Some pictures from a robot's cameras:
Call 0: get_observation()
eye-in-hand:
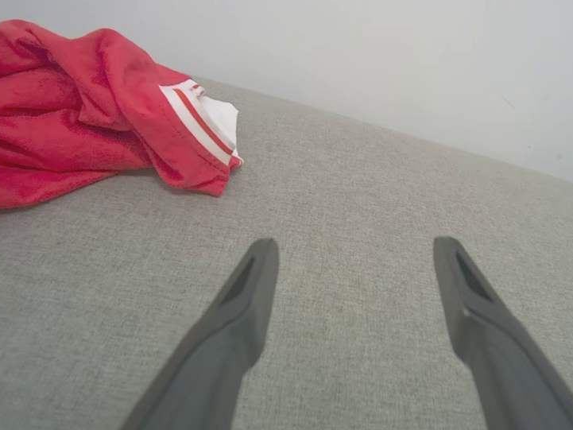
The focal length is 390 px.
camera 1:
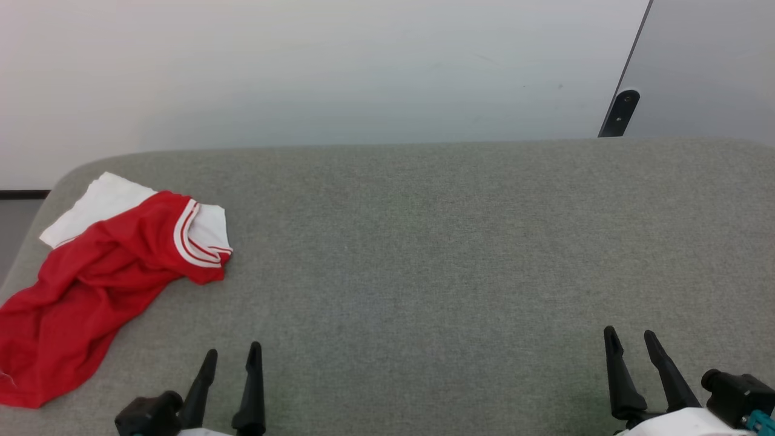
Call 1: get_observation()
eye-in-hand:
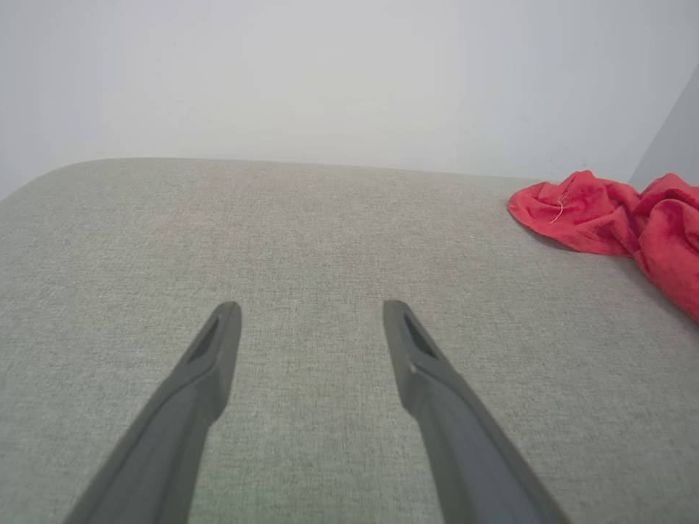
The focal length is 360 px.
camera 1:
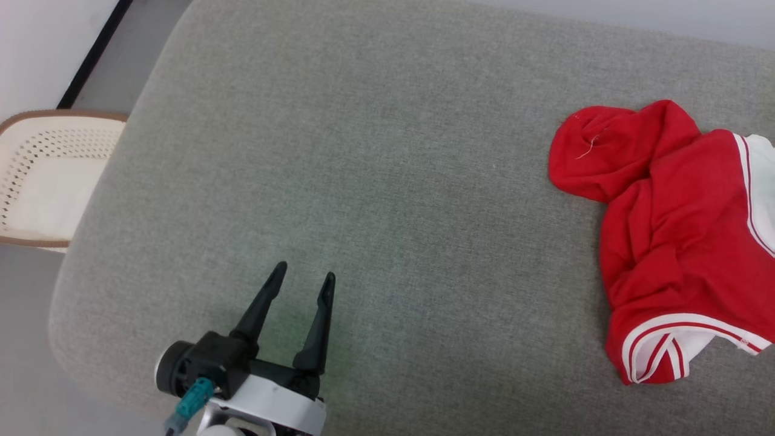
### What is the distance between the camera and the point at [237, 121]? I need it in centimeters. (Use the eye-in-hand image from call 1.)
Relative to the camera, the point at [237, 121] sits at a depth of 56.2 cm.

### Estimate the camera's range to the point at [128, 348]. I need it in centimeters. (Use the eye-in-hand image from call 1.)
The camera is separated from the point at [128, 348] by 19.4 cm.

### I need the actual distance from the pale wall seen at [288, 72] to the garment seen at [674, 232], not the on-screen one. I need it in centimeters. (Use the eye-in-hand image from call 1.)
The straight-line distance between the pale wall seen at [288, 72] and the garment seen at [674, 232] is 49.4 cm.

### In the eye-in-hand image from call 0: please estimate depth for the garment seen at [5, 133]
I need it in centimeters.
The garment seen at [5, 133] is at a depth of 25.1 cm.

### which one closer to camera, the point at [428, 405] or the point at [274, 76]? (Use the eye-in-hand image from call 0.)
Measured from the camera, the closer of the point at [428, 405] and the point at [274, 76] is the point at [428, 405].

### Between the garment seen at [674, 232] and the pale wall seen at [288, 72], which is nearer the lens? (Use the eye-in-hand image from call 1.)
Of the pale wall seen at [288, 72] and the garment seen at [674, 232], nearest the camera position is the garment.

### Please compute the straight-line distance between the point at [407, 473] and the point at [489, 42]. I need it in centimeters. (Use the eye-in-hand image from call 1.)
The direct distance between the point at [407, 473] and the point at [489, 42] works out to 59.7 cm.

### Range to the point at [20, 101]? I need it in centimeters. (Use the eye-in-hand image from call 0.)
The z-distance from the camera to the point at [20, 101] is 25.7 cm.

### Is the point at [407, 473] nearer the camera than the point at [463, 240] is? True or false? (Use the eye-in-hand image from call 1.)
true

